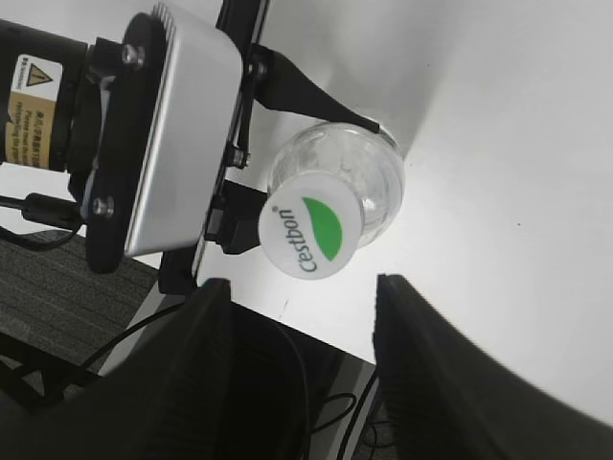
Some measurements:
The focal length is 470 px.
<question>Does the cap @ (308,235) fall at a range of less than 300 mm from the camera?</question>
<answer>Yes.</answer>
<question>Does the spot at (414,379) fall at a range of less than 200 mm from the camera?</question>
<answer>Yes.</answer>
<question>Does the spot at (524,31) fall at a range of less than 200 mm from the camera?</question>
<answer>No.</answer>
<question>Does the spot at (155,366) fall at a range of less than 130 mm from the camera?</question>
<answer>Yes.</answer>
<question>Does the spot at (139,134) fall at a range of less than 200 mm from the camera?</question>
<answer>Yes.</answer>
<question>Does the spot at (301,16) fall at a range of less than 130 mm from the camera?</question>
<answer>No.</answer>
